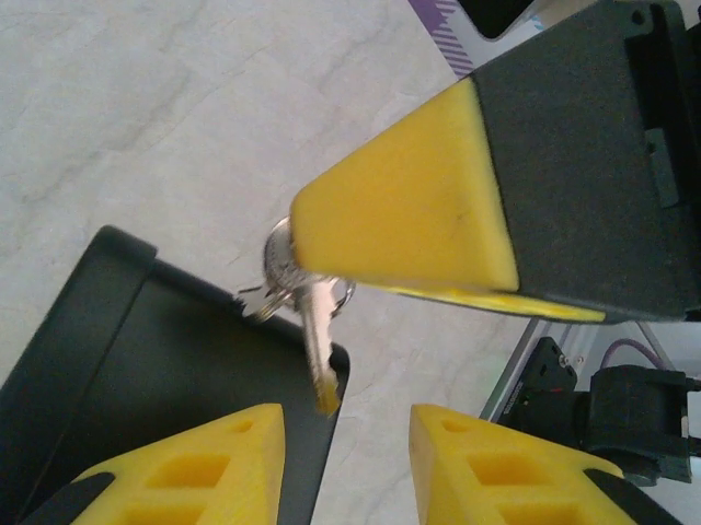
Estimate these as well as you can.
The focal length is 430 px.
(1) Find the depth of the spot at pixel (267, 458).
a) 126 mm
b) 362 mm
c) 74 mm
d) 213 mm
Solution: c)
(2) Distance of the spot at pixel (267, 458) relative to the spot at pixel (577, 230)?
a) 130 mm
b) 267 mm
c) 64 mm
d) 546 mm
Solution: c)
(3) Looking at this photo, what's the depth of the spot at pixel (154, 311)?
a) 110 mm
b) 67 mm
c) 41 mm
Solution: a)
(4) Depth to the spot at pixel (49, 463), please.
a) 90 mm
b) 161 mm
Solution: a)
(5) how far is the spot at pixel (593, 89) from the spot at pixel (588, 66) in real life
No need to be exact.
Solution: 4 mm
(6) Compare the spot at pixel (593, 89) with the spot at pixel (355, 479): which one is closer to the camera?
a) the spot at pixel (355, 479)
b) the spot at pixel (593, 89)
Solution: b)
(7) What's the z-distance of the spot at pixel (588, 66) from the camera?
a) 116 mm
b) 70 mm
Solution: b)
